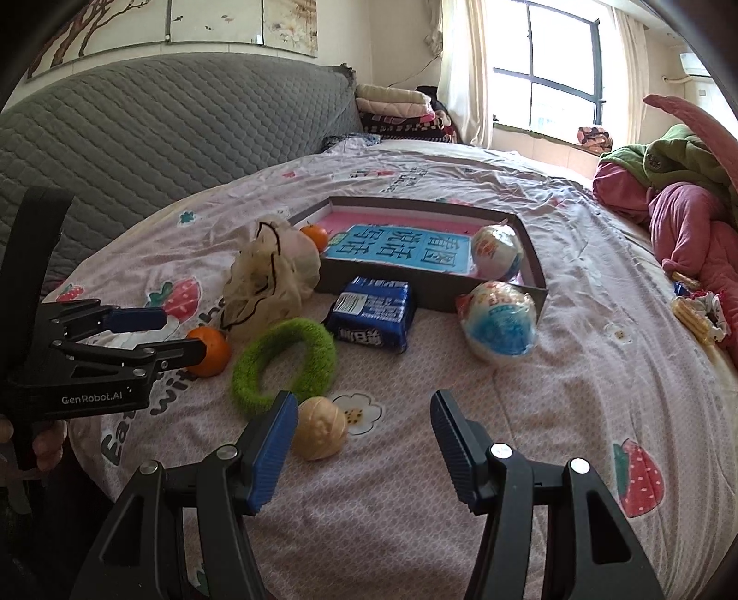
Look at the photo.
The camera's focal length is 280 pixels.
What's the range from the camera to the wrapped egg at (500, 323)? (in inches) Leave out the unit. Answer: 6.0
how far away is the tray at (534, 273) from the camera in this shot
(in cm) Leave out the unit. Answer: 23.9
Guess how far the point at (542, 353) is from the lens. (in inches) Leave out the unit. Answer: 7.3
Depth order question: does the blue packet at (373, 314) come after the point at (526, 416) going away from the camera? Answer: yes
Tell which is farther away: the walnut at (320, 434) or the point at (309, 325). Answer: point at (309, 325)
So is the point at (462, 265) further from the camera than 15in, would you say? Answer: no
